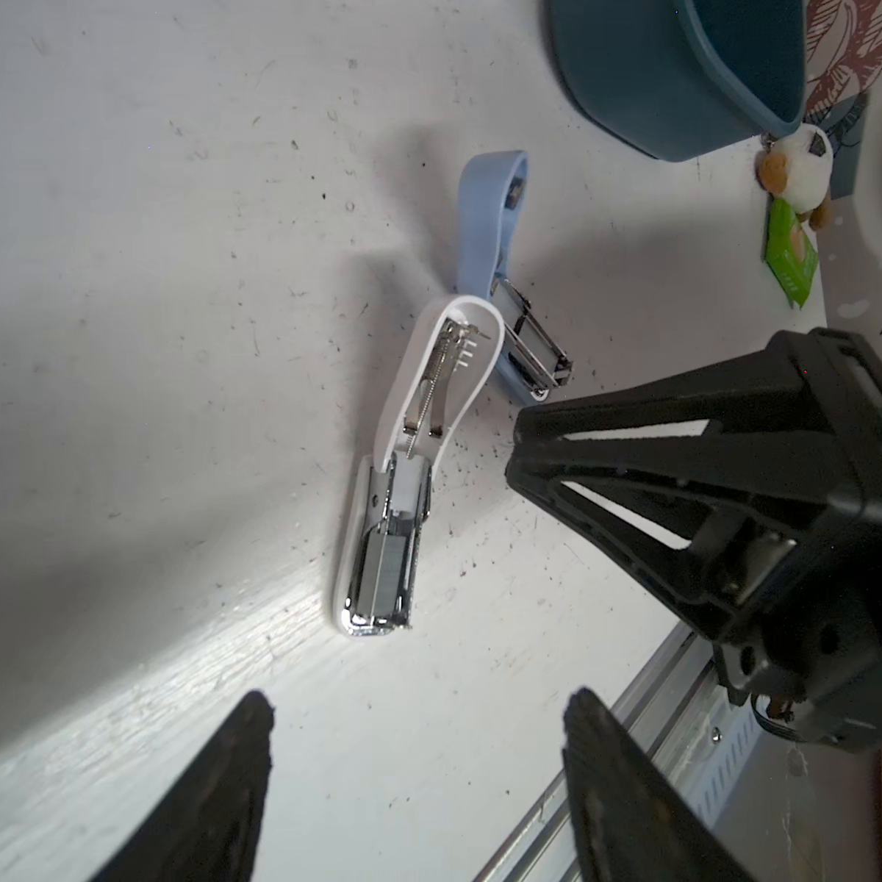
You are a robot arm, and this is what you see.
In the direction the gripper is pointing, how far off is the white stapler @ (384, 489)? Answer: About 0.075 m along the axis.
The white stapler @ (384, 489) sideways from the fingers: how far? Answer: 0.008 m left, roughly.
